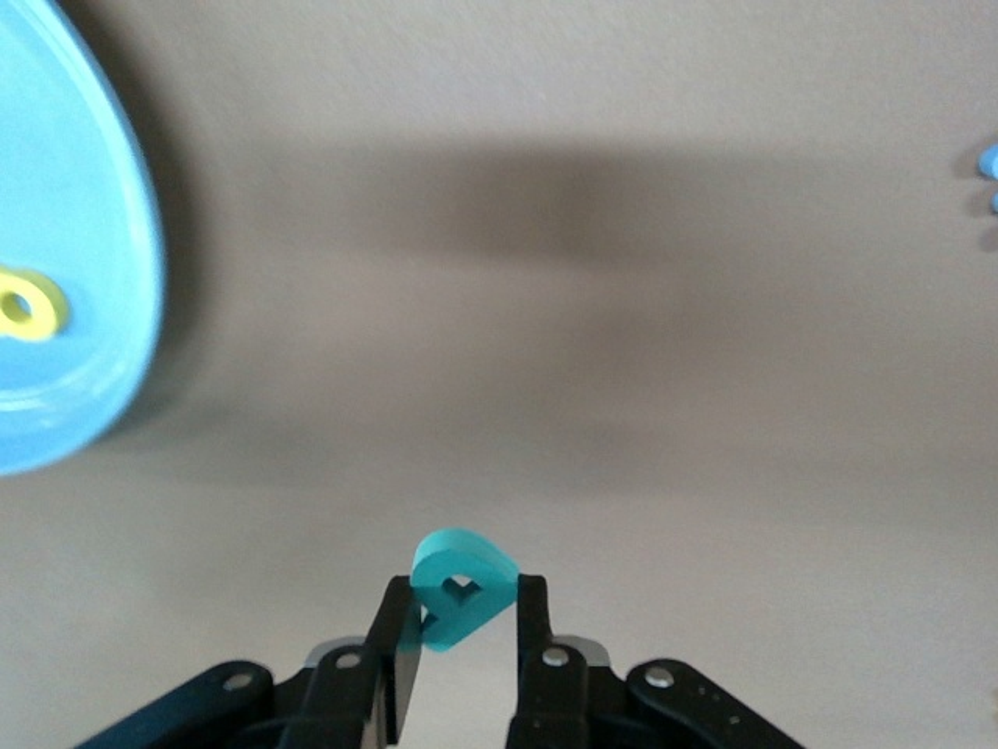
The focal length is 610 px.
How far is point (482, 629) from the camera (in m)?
0.280
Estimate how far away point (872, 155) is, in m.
0.180
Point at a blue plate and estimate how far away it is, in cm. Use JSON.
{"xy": [81, 227], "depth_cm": 19.3}
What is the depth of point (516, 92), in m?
0.176
